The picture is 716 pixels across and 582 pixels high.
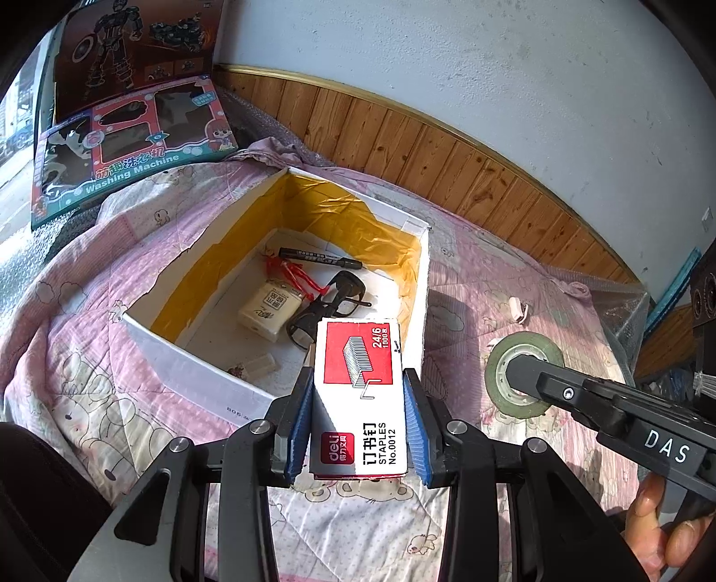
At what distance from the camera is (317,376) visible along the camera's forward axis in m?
0.111

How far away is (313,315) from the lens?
0.328 meters

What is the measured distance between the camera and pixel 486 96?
18.37 inches

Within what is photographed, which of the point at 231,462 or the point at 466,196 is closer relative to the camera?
the point at 231,462

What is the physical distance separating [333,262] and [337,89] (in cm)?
47.7

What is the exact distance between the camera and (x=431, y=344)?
396 millimetres

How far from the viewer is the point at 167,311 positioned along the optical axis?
211 mm

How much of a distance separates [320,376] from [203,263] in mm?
217

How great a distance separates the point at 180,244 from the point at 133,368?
0.215 metres

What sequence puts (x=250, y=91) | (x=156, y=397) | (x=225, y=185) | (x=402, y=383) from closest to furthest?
(x=402, y=383) < (x=156, y=397) < (x=225, y=185) < (x=250, y=91)

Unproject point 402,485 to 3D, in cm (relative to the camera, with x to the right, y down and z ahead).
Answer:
(4.7, 19.3, 24.3)

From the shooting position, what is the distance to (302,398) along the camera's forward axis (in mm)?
97

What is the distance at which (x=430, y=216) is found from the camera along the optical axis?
0.677 meters

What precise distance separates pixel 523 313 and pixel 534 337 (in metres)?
0.468

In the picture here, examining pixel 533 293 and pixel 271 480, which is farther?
pixel 533 293

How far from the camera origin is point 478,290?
0.534 metres

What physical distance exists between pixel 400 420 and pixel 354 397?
21 mm

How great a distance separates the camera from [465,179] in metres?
0.632

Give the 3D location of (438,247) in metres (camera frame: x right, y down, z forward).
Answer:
(0.179, -0.124, 0.585)

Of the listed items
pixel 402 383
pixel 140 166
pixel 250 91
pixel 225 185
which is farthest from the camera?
pixel 250 91

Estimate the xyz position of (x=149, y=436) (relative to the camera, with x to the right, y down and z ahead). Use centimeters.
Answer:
(-20.8, 13.2, 19.1)

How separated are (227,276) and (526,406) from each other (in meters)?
0.339

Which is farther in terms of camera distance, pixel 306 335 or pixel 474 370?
pixel 474 370
